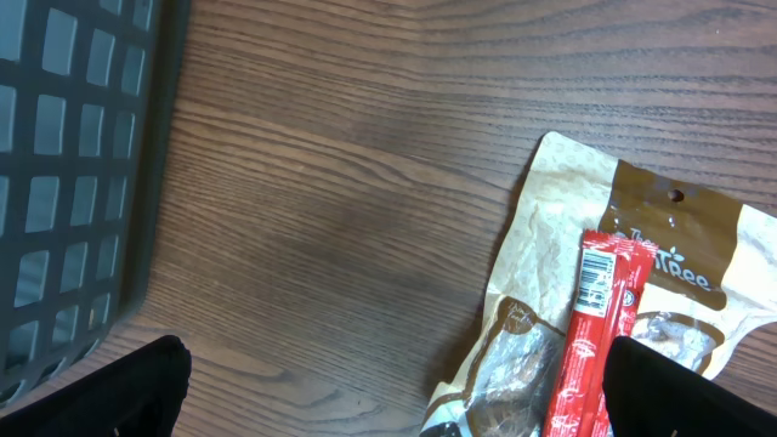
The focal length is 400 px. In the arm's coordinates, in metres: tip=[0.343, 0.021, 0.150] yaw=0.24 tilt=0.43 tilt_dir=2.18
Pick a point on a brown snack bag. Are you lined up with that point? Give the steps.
Brown snack bag: at (708, 302)
Going straight down, the gripper lands at: (429, 259)
Error right in the picture ≈ 0.148 m
Error up in the picture ≈ -0.015 m
Picture right, in the arm's axes = (cos(yaw), sin(yaw)) = (cos(0.24), sin(0.24)) = (0.971, 0.238)
Picture up, in the arm's axes = (-sin(yaw), cos(yaw)) = (-0.238, 0.971)
Move = error right × picture right + error up × picture up = 0.148 × (0.971, 0.238) + (-0.015) × (-0.238, 0.971) = (0.147, 0.021) m
Goal = tip + move = (0.343, 0.021) + (0.147, 0.021) = (0.490, 0.042) m
Distance to move = √(0.147² + 0.021²) = 0.148 m
Lined up (within 0.02 m)? 0.148 ≥ 0.02, so no
